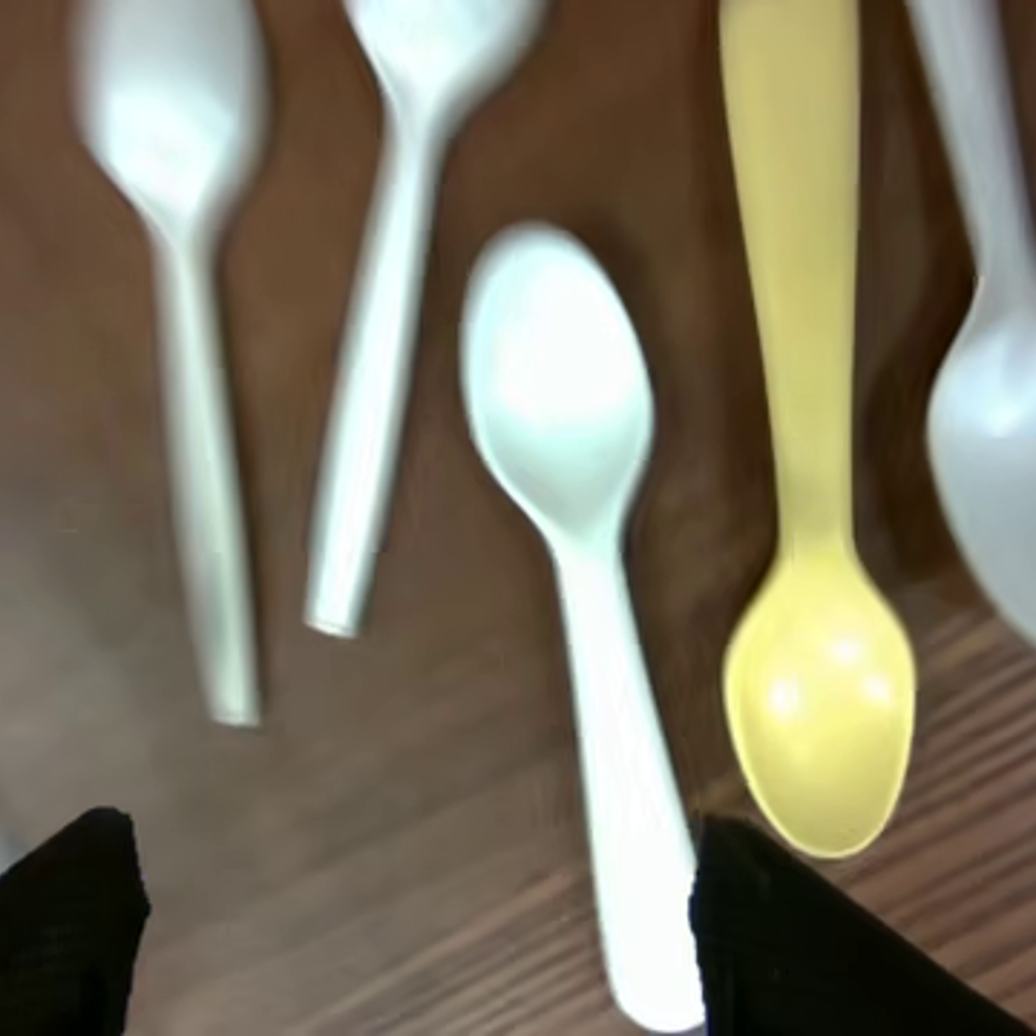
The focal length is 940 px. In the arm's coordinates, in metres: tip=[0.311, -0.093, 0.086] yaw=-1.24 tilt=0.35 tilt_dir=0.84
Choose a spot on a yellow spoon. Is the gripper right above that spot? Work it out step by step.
Yellow spoon: at (812, 433)
Spot straight below the gripper: (500, 627)
Offset right in the image ≈ 0.055 m
Offset up in the image ≈ 0.040 m
Image right, in the arm's axes = (cos(yaw), sin(yaw)) = (cos(-1.24), sin(-1.24)) = (0.325, -0.946)
Image up, in the arm's axes = (-sin(yaw), cos(yaw)) = (0.946, 0.325)
Move = offset right × image right + offset up × image up = 0.055 × (0.325, -0.946) + 0.040 × (0.946, 0.325) = (0.056, -0.039) m
Goal = tip + move = (0.311, -0.093) + (0.056, -0.039) = (0.367, -0.132) m
Length of the move = √(0.056² + (-0.039)²) = 0.068 m
Lined up (within 0.02 m)? 0.068 ≥ 0.02, so no
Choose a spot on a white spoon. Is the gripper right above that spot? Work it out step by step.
White spoon: at (582, 548)
Spot straight below the gripper: (500, 627)
Offset right in the image ≈ 0.017 m
Offset up in the image ≈ 0.018 m
Image right, in the arm's axes = (cos(yaw), sin(yaw)) = (cos(-1.24), sin(-1.24)) = (0.325, -0.946)
Image up, in the arm's axes = (-sin(yaw), cos(yaw)) = (0.946, 0.325)
Move = offset right × image right + offset up × image up = 0.017 × (0.325, -0.946) + 0.018 × (0.946, 0.325) = (0.023, -0.010) m
Goal = tip + move = (0.311, -0.093) + (0.023, -0.010) = (0.334, -0.103) m
Length of the move = √(0.023² + (-0.010)²) = 0.025 m
Lined up (within 0.02 m)? 0.025 ≥ 0.02, so no
